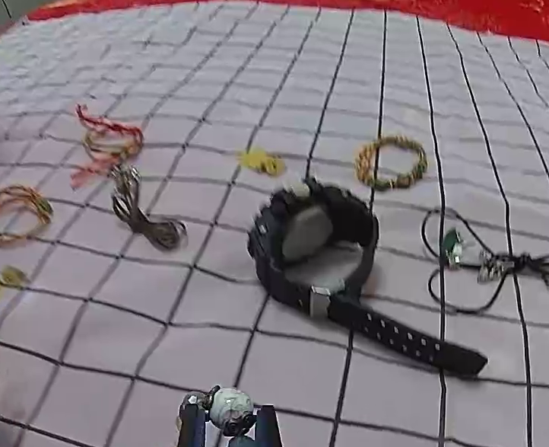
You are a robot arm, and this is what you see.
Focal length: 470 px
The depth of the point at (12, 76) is 517 mm.
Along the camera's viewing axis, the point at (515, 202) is 299 mm out.
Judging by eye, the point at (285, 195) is 235 mm from the camera.
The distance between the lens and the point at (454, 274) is 251 mm.
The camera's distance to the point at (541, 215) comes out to 290 mm.
